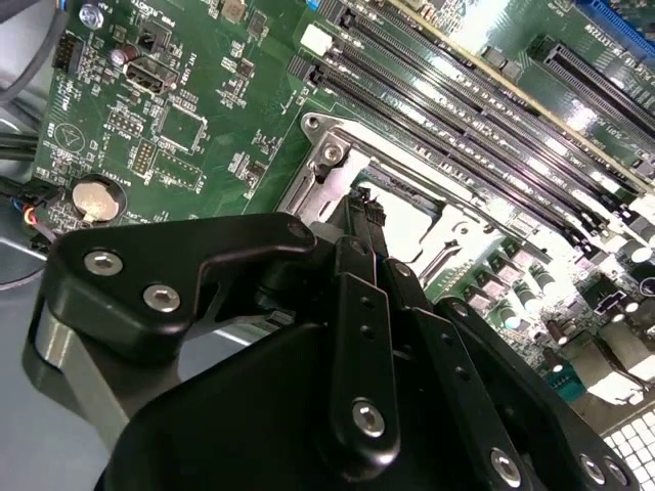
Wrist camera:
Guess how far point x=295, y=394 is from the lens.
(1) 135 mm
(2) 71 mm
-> (2)
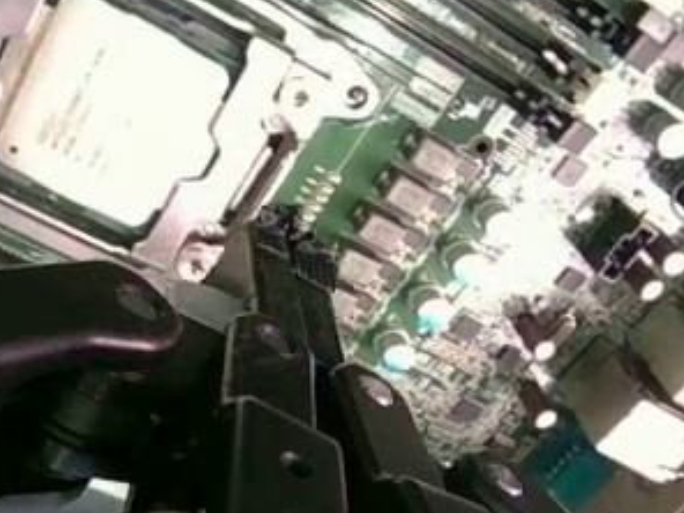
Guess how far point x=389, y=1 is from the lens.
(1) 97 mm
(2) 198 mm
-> (2)
